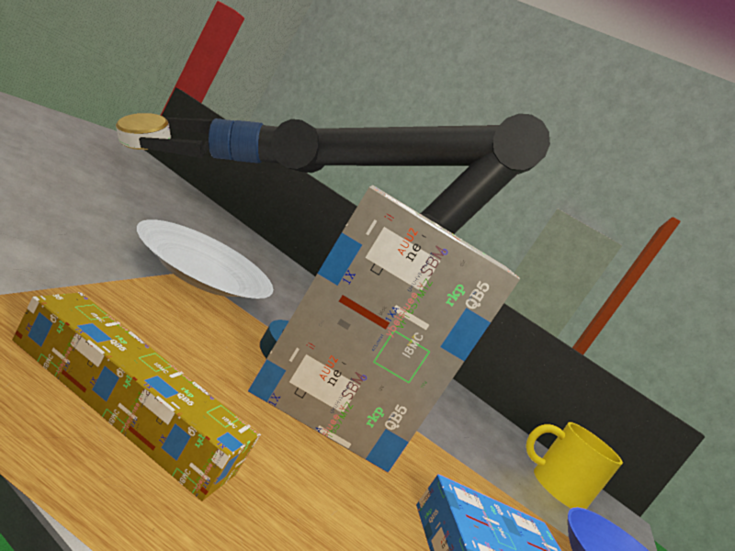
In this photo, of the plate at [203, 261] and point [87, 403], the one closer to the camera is point [87, 403].
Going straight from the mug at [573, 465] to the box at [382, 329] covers 374 millimetres.
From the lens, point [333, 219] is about 1121 millimetres away.
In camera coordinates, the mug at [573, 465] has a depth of 686 millimetres.
